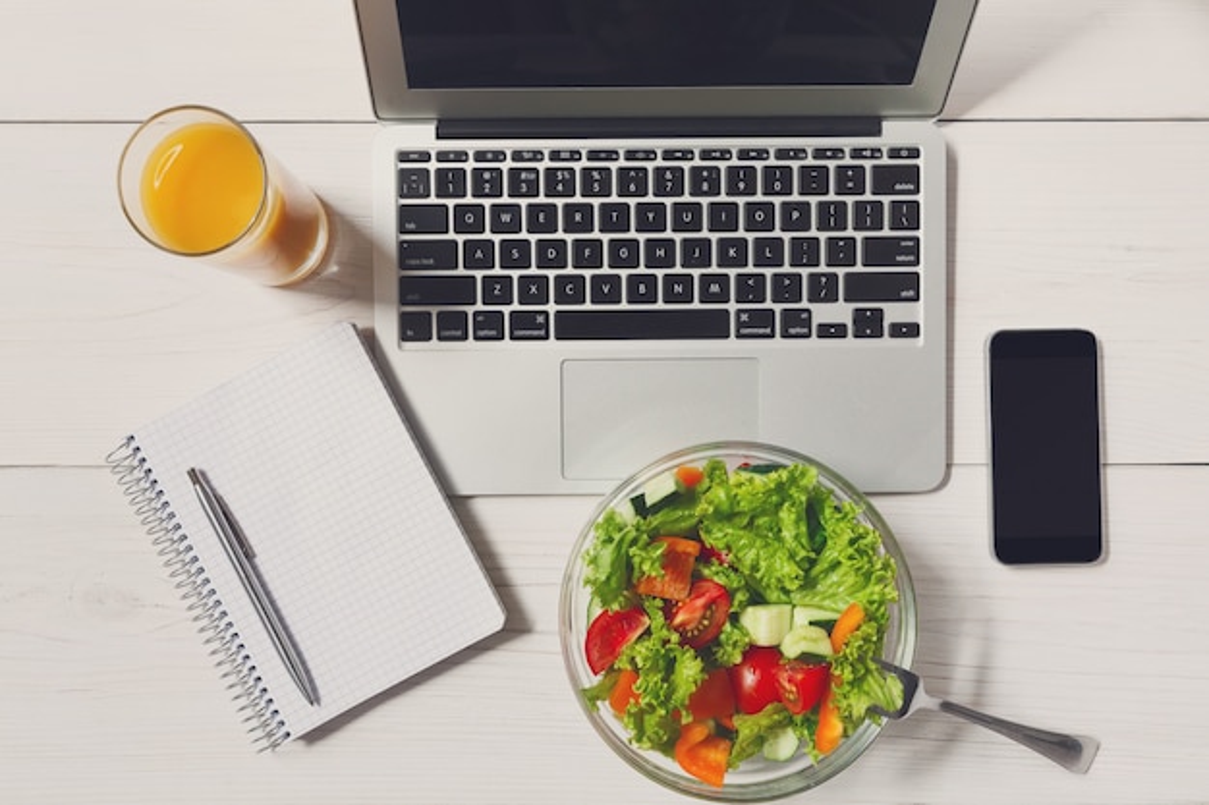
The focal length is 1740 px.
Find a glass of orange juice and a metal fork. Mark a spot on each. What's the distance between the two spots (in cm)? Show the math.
Glass of orange juice: at (221, 197), depth: about 88.5 cm
Metal fork: at (1016, 732), depth: about 89.6 cm
Difference across the image: about 49.1 cm
Depth difference = 89.6 - 88.5 = 1.1 cm
Straight-line distance = sqrt(difference across the image^2 + depth difference^2) = sqrt(49.1^2 + 1.1^2) = 49.1 cm
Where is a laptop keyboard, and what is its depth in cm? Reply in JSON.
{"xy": [661, 242], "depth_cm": 90.8}
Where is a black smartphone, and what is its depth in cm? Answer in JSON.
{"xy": [1045, 446], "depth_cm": 93.0}
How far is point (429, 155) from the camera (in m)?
0.91
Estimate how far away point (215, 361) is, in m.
0.93
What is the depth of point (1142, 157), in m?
0.94
